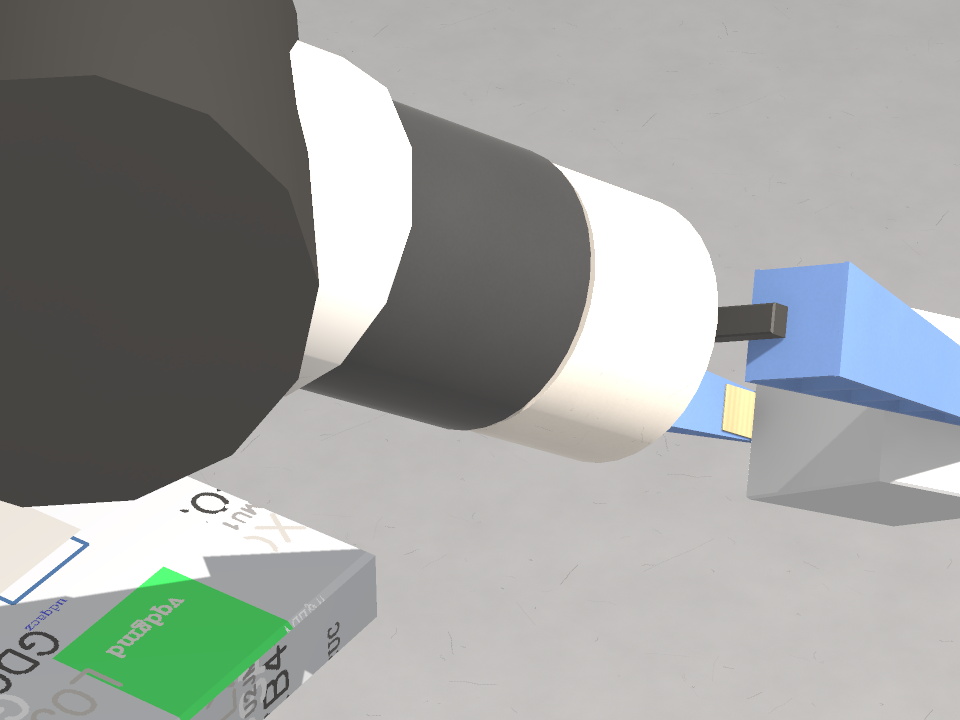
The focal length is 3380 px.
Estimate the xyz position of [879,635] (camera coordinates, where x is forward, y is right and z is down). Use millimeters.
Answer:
(2297, 271, 187)

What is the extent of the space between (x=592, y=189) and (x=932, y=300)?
1.811 meters

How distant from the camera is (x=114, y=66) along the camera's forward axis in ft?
2.250

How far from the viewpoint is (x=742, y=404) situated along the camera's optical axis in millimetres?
992

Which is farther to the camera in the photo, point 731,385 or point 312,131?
point 731,385

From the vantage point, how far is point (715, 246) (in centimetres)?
269.8

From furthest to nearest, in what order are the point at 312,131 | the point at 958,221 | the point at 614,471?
1. the point at 958,221
2. the point at 614,471
3. the point at 312,131

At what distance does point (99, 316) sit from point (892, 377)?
24.5cm

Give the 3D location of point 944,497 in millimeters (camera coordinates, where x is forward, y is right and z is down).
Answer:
(949, 130, 39)

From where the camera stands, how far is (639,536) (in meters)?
2.388

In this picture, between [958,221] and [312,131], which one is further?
[958,221]

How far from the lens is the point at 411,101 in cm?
288.7

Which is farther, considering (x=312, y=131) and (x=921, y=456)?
(x=921, y=456)

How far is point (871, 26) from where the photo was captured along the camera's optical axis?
2.991 m

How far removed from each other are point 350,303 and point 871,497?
24.2cm

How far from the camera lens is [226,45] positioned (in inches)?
28.38

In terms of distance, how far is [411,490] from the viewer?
2434 millimetres

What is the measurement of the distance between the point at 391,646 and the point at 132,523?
4.015 feet

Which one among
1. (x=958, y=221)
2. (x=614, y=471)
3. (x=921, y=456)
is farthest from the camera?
(x=958, y=221)

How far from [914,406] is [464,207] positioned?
166 mm

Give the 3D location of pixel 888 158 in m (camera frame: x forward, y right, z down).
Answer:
(2.807, 0.339, -0.167)

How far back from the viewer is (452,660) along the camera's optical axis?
7.472ft

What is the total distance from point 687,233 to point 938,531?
1.552 m
